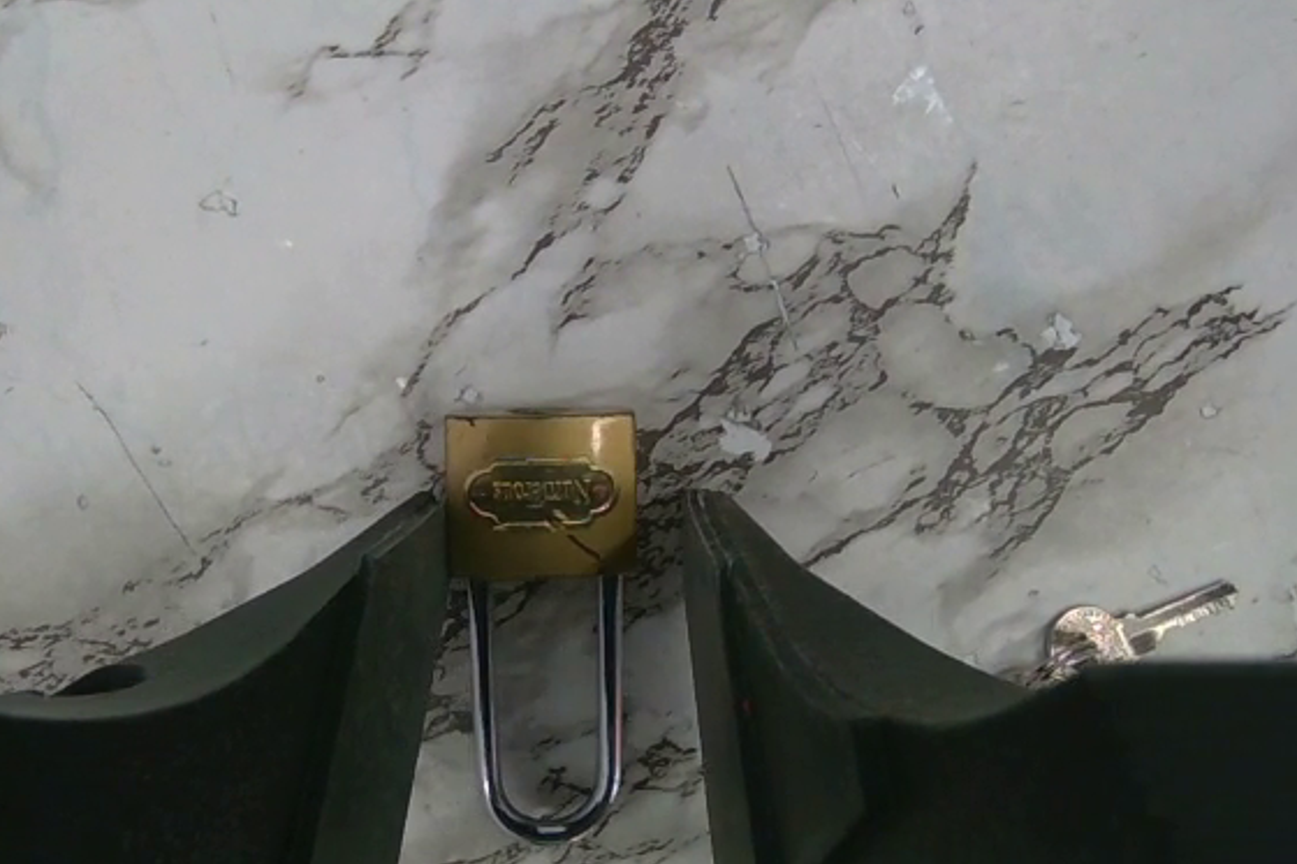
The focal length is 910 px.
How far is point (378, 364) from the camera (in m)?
0.150
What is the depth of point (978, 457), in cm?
15.2
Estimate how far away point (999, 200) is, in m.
0.148
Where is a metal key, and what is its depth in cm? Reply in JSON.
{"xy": [1122, 635], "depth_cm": 15.5}
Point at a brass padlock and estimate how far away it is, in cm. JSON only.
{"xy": [540, 480], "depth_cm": 14.2}
